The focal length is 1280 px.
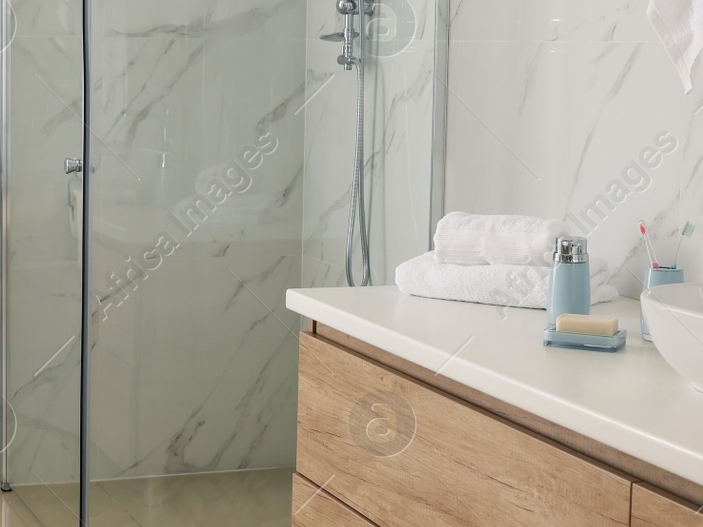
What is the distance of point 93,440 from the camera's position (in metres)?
2.92

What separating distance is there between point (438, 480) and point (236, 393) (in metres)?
1.10

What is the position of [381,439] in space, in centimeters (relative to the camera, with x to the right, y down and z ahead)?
(5, 29, 218)

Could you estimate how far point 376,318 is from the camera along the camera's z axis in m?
2.22

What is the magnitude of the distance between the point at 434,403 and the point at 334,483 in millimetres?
399

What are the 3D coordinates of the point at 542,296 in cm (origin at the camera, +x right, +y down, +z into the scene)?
(33, 6, 230)

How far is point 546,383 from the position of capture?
1807 mm

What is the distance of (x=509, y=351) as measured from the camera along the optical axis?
1998 millimetres

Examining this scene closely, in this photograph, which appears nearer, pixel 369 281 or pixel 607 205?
pixel 607 205

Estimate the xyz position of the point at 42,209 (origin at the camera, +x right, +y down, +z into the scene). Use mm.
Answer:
(-784, -137, 3190)

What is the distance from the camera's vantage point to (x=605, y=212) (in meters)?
2.55

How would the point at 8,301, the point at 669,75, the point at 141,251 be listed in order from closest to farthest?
the point at 669,75, the point at 141,251, the point at 8,301

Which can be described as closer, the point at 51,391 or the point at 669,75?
the point at 669,75

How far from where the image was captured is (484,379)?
1.89 m

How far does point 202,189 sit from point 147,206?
13 centimetres

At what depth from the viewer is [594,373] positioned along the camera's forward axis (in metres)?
1.87

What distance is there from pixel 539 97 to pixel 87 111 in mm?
971

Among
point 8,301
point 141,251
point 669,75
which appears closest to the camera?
point 669,75

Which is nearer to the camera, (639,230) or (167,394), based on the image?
(639,230)

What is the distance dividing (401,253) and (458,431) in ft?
3.78

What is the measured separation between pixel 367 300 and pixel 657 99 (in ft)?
2.08

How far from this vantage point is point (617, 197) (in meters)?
2.51

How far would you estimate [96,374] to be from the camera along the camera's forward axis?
114 inches
